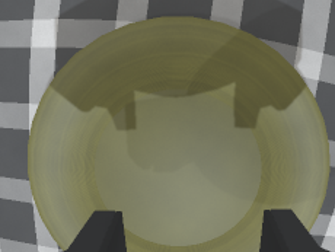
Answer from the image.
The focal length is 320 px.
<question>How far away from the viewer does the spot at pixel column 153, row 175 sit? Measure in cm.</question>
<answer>18.7 centimeters</answer>
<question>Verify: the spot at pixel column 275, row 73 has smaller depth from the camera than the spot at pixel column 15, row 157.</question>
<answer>yes</answer>
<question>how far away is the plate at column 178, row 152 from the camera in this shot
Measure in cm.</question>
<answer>18.3 centimeters</answer>
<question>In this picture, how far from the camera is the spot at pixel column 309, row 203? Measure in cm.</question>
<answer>17.3 centimeters</answer>
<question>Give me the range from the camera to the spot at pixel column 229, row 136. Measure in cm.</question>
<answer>17.9 centimeters</answer>
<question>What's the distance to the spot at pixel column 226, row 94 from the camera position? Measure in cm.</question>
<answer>17.2 centimeters</answer>
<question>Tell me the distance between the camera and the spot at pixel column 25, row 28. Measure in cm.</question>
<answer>17.5 centimeters</answer>
